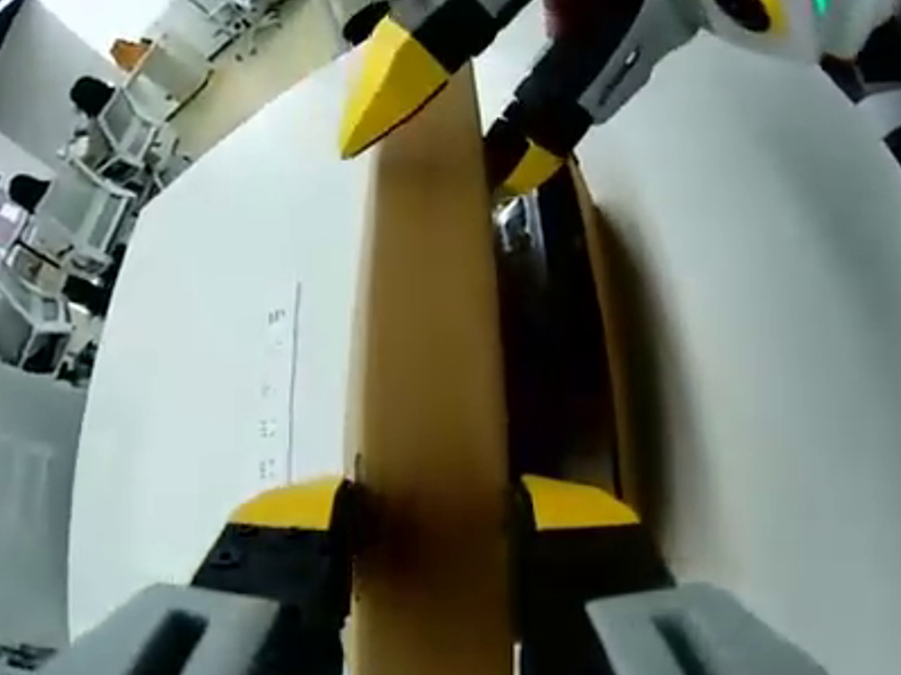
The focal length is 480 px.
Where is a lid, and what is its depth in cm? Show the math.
Pixel: (427, 405)
Endpoints: (351, 401), (504, 401)
Size in pixels = 504 - 351 = 153 px
Actual size ≈ 4.1 cm
Distance from the camera = focal length × actual size / size in pixels = 480 × 4.1 / 153 = 12.9 cm
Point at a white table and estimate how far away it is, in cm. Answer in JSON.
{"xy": [795, 405], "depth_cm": 21.2}
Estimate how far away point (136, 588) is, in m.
0.426
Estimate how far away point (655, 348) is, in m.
0.282
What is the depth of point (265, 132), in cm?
77.1
